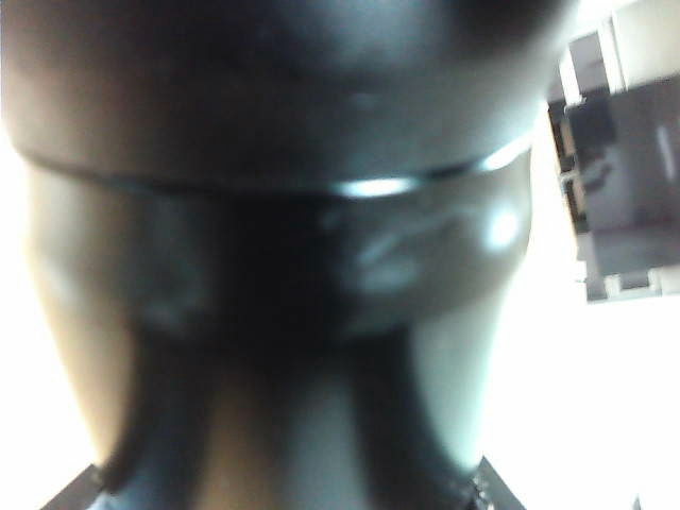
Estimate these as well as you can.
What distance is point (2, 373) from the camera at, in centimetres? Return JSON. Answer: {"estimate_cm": 25.8}
